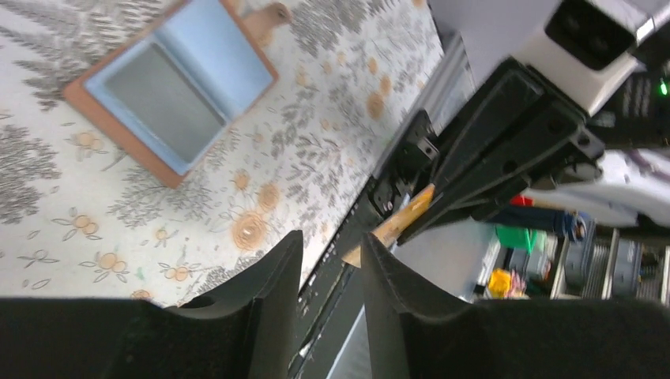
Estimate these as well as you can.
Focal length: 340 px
Input: I'd like the distance from the camera to the spot at <164, 49>. (Unit: centimeters) Answer in JSON.
Output: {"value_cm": 27.0}
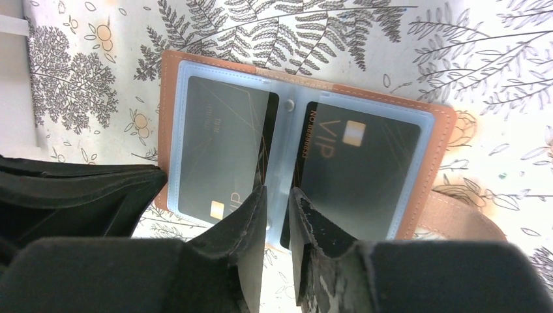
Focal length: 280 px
Input: I'd like the distance from the camera to the spot at <207, 180>. (Unit: centimeters) Answer in JSON.
Output: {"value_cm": 16.8}
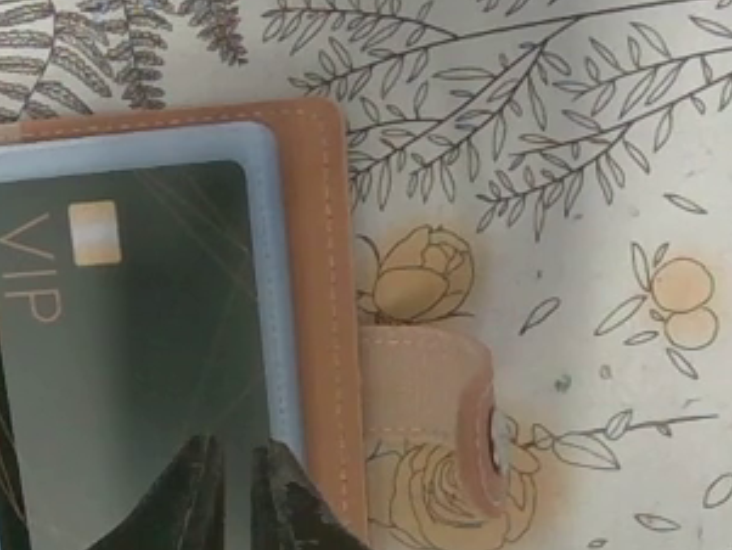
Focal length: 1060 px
Input: I'd like the distance from the camera to the spot at <100, 393>. (Unit: centimeters) Answer in JSON.
Output: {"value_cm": 18.5}
